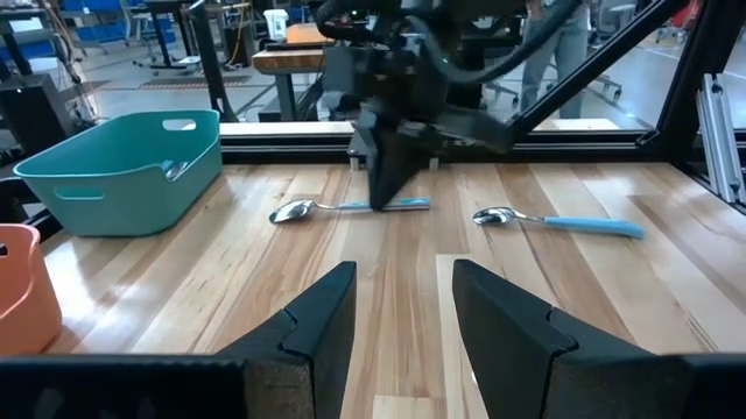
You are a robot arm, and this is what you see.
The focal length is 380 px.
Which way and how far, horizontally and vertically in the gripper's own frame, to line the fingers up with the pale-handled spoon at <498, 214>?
115 millimeters right, 79 millimeters down
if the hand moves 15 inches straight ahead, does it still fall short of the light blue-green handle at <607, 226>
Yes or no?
no
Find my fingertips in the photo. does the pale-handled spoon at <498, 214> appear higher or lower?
higher
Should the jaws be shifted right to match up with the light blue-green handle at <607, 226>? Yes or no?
yes
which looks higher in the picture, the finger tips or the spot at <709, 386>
the finger tips
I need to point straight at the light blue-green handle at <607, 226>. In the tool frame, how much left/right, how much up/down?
212 millimeters right, 80 millimeters down
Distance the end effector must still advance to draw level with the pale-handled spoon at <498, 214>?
269 millimeters
